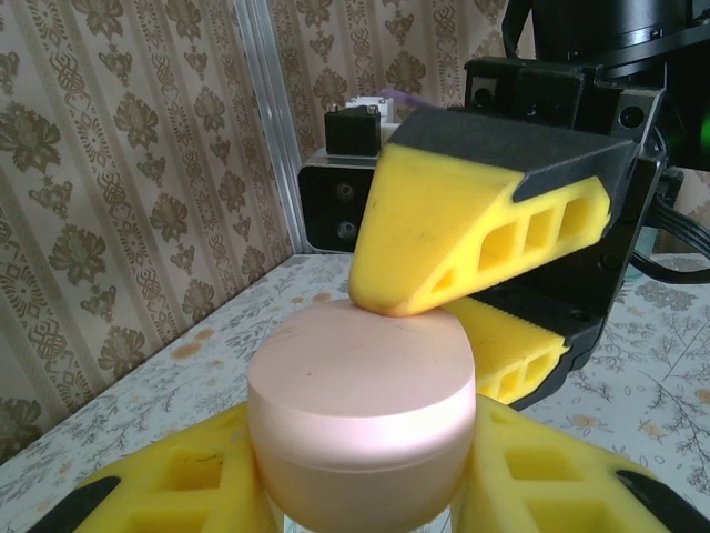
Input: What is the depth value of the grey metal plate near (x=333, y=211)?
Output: 19 centimetres
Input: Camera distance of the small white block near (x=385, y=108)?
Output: 19 centimetres
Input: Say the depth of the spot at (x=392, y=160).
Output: 10 centimetres
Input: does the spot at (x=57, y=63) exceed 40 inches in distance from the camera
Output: No
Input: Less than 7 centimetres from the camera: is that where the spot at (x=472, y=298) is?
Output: No
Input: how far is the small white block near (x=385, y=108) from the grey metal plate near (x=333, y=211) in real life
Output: 5 centimetres
